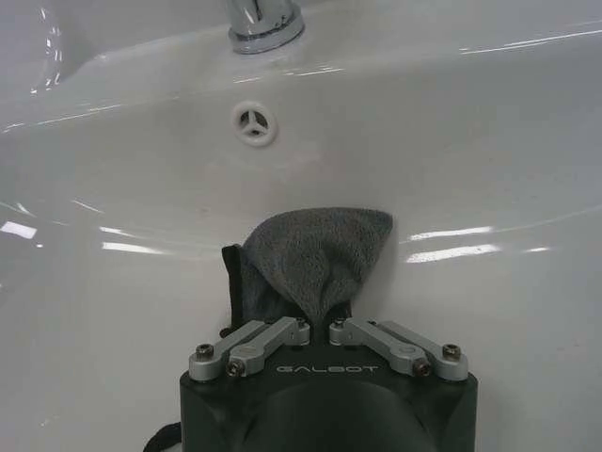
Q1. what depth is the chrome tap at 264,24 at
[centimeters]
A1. 21.8cm.

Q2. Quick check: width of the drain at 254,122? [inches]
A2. 1.1in.

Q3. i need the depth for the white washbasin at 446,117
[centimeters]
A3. 18.5cm.

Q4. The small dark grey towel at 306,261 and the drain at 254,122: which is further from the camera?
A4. The drain.

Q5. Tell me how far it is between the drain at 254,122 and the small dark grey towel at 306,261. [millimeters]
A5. 93mm.

